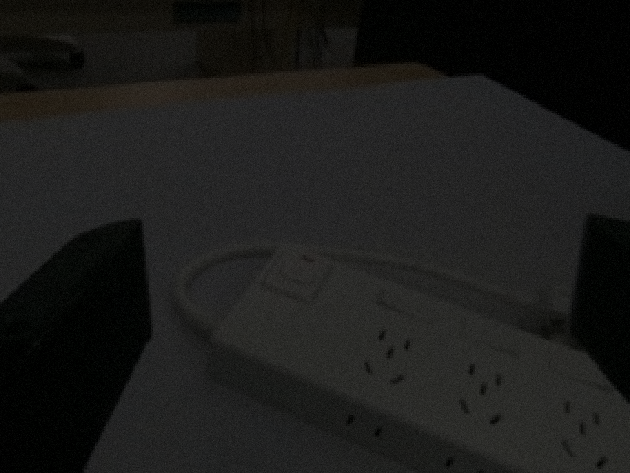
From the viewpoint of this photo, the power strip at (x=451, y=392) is 25.0 cm away.
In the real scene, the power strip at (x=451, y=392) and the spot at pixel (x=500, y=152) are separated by 33.3 cm, point to point.
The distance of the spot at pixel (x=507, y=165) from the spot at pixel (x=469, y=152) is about 3.6 cm.
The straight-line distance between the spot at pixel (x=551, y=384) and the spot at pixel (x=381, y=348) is 8.1 cm.
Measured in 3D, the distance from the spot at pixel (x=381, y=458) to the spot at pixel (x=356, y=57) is 154.9 cm.
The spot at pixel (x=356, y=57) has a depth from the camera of 165.6 cm.
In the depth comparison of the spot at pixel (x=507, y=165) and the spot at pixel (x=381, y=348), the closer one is the spot at pixel (x=381, y=348).
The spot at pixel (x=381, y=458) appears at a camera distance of 24.4 cm.
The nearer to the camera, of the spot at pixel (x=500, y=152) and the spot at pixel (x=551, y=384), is the spot at pixel (x=551, y=384).
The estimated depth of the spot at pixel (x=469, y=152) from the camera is 51.4 cm.
